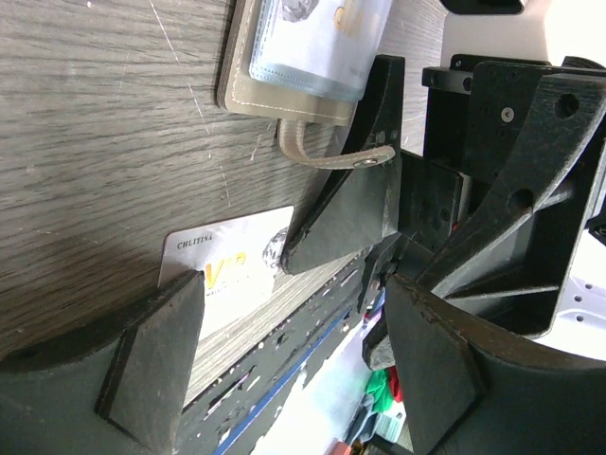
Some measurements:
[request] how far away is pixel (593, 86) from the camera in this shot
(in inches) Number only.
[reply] 4.9
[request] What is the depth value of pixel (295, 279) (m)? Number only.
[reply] 0.245
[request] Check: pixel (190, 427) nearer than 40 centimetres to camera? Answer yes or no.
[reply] Yes
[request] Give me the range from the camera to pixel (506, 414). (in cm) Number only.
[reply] 6.3
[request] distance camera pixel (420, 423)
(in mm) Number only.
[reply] 106
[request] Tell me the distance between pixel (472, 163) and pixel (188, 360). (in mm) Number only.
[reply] 145
